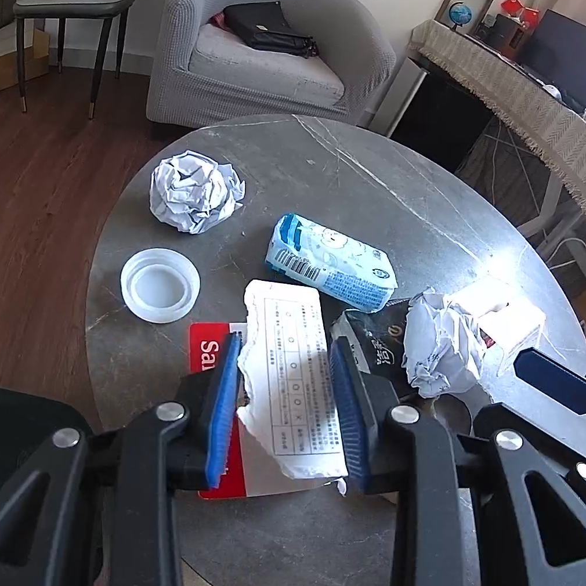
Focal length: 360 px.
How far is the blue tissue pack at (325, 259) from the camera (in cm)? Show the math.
True size: about 7.5 cm
Edges: (273, 235), (394, 291)
Size in the image = sqrt((394 - 273)^2 + (291 - 235)^2) = 133 px
Distance from the camera = focal length * true size / size in the image = 360 * 7.5 / 133 = 20.3 cm
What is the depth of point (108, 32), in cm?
89.6
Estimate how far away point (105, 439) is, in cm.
7.2
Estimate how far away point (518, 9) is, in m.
1.18
